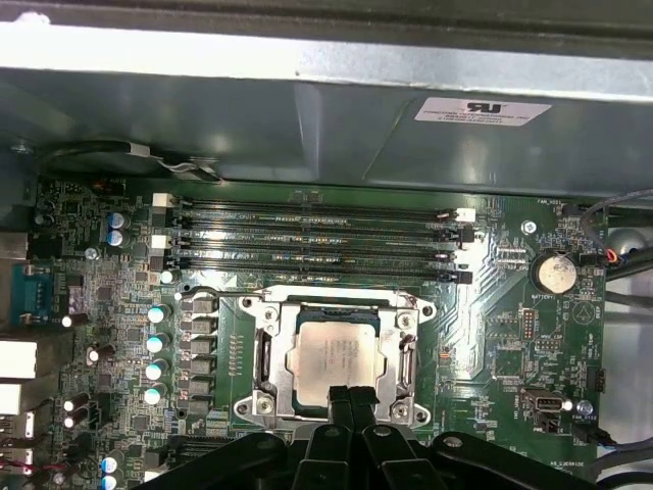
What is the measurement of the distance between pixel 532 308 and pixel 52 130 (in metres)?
0.23

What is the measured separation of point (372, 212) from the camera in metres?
0.21

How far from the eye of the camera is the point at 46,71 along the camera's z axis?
0.06 m

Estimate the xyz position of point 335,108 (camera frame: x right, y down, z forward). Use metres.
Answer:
(0.003, -0.038, 0.109)

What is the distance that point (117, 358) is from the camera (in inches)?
8.30

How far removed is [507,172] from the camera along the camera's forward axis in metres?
0.17

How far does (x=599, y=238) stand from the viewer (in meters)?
0.21

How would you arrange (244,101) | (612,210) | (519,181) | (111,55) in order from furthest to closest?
(612,210) > (519,181) > (244,101) > (111,55)

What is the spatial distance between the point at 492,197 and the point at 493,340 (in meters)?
0.08

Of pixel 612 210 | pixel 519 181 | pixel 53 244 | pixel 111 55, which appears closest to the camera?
pixel 111 55

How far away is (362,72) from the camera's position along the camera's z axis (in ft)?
0.21

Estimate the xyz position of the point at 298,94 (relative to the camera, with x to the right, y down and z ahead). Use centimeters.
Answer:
(-0.6, -3.9, 10.2)

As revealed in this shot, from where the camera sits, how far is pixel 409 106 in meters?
0.10

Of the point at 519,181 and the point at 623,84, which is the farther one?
the point at 519,181

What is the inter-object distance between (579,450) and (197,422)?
20.4cm

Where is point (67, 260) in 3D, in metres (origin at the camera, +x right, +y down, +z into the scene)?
(-0.134, 0.006, 0.211)

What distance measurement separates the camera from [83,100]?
120 millimetres

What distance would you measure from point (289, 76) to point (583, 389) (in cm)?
23.3

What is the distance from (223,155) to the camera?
176 millimetres

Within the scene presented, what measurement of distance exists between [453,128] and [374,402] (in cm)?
9.4

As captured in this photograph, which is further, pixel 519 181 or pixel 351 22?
pixel 519 181

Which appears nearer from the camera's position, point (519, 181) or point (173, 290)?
point (519, 181)
